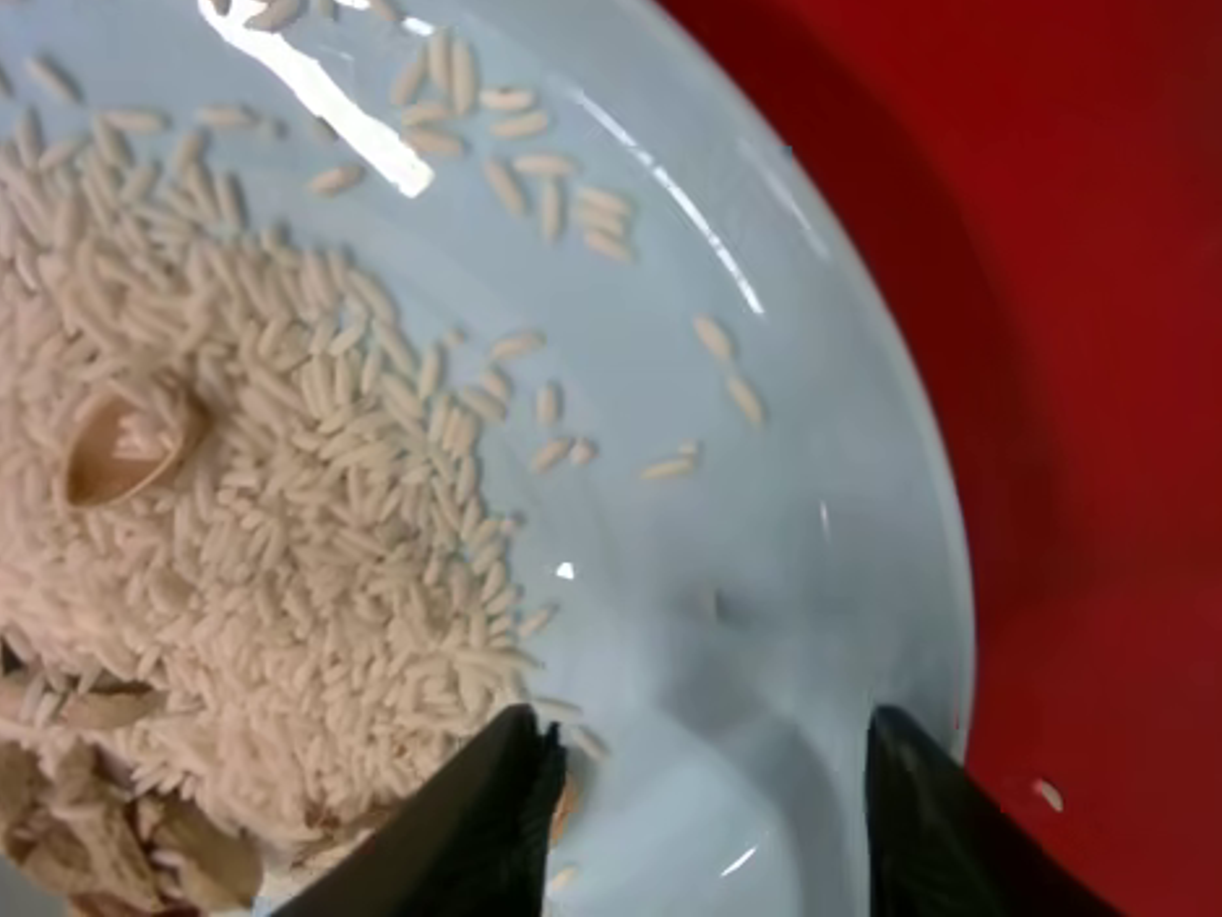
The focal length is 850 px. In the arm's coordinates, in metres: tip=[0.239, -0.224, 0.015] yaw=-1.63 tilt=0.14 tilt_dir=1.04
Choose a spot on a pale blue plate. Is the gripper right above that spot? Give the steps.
Pale blue plate: at (736, 501)
Going straight down, the gripper lands at: (720, 660)
Error right in the picture ≈ 0.002 m
Error up in the picture ≈ 0.023 m
Picture right, in the arm's axes = (cos(yaw), sin(yaw)) = (cos(-1.63), sin(-1.63)) = (-0.059, -0.998)
Picture up, in the arm's axes = (-sin(yaw), cos(yaw)) = (0.998, -0.059)
Move = error right × picture right + error up × picture up = 0.002 × (-0.059, -0.998) + 0.023 × (0.998, -0.059) = (0.023, -0.003) m
New position = tip + move = (0.239, -0.224) + (0.023, -0.003) = (0.262, -0.227) m
Distance to move = √(0.023² + (-0.003)²) = 0.023 m
Lined up (within 0.02 m)? 0.023 ≥ 0.02, so no
